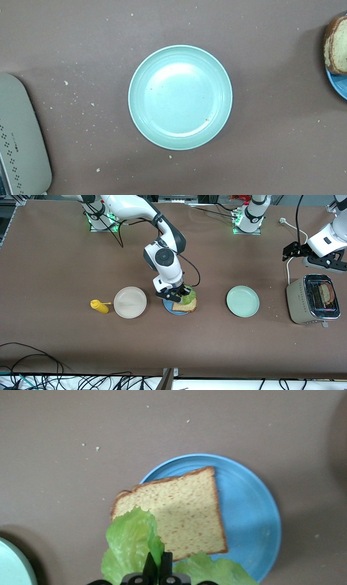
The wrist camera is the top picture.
Would the pale green plate @ x=180, y=96 go between two walls 30 cm apart?
=> yes
Report the point-to-point distance between the toaster @ x=4, y=150 and the pale green plate @ x=180, y=96. (Unit: centimetres) Tell me briefly.
=> Around 32.0 cm, point to point.
Who's farther from the camera here, the pale green plate @ x=180, y=96 or the toaster @ x=4, y=150? Answer in a sentence.
=> The pale green plate is the more distant one.
